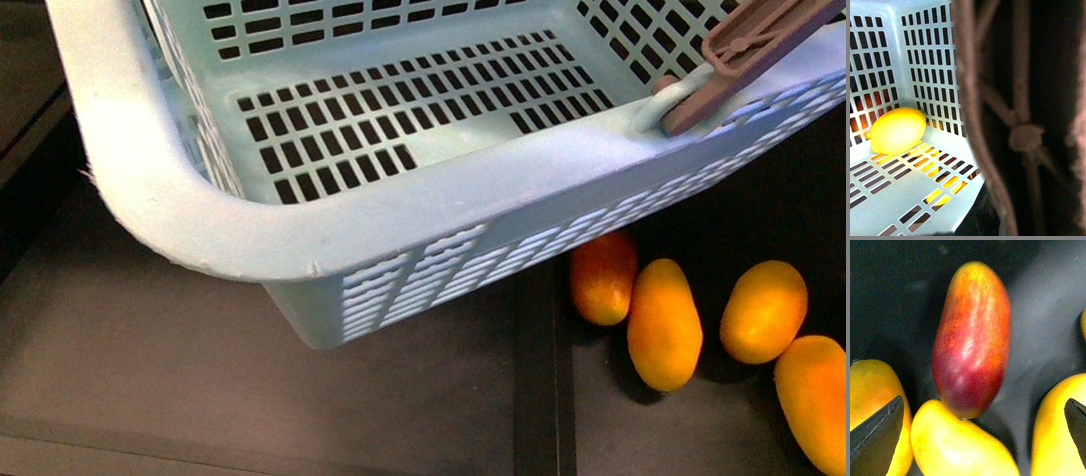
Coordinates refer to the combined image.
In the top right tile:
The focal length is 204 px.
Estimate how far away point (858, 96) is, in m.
0.27
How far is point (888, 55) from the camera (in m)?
0.29
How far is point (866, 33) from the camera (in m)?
0.26
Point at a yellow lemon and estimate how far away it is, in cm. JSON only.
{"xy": [897, 129], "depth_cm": 28.0}
